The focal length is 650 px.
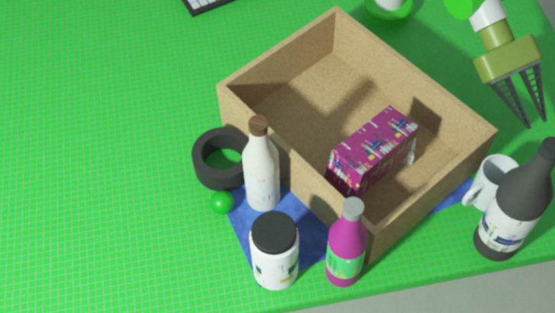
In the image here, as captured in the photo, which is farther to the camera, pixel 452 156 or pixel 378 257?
pixel 452 156

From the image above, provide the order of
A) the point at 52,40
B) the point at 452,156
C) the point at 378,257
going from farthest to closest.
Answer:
the point at 52,40
the point at 452,156
the point at 378,257

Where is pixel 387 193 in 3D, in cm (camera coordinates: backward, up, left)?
(-117.5, -6.8, -20.0)

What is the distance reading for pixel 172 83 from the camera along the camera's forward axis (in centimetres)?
132.8

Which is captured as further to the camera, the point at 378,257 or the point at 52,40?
the point at 52,40

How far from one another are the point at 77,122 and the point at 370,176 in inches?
23.28

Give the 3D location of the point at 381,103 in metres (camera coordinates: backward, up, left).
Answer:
(-1.286, 0.106, -0.206)

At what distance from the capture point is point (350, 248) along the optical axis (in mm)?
961

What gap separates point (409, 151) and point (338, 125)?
0.15m

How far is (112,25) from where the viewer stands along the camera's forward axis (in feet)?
4.65

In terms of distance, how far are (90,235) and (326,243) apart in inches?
16.40

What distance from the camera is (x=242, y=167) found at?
3.796ft

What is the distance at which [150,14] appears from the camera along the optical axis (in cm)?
143.5

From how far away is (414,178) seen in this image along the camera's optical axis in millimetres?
1192

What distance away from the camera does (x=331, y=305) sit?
171.9 centimetres

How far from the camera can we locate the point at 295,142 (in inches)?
48.83

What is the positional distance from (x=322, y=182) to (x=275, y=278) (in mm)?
172

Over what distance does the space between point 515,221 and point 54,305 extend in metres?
0.75

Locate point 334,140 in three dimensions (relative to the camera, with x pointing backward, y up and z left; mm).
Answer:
(-1240, 31, -109)

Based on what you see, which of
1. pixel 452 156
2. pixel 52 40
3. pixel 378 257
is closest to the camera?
pixel 378 257

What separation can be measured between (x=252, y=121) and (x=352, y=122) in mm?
331

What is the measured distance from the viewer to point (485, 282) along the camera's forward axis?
5.721 feet
